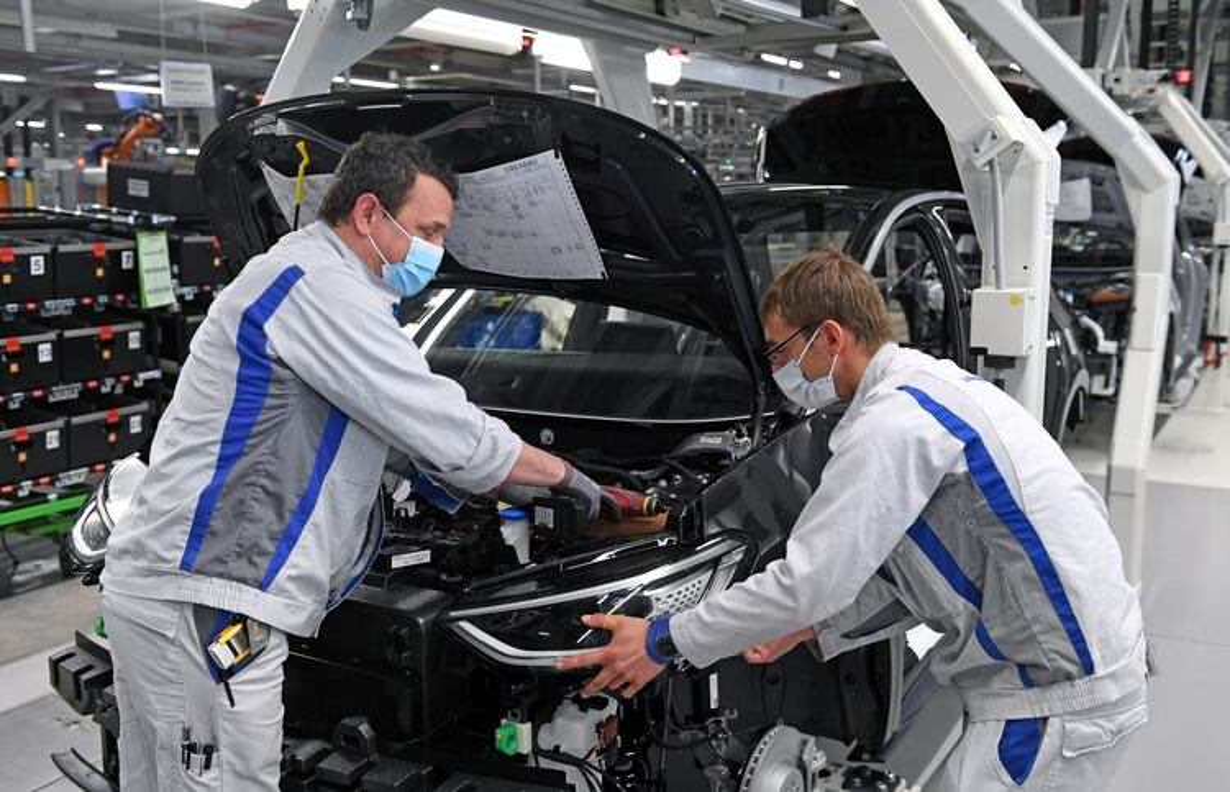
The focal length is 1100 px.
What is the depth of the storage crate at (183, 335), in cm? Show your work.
Edge pixels: (180, 313), (180, 365)
True size ≈ 29.3 cm
Apparent size = 365 - 313 = 52 px
Depth = focal length × true size / apparent size = 1100 × 29.3 / 52 = 619.8 cm
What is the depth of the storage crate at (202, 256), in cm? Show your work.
Edge pixels: (171, 261), (226, 261)
True size ≈ 31.2 cm
Apparent size = 226 - 171 = 55 px
Depth = focal length × true size / apparent size = 1100 × 31.2 / 55 = 624.0 cm
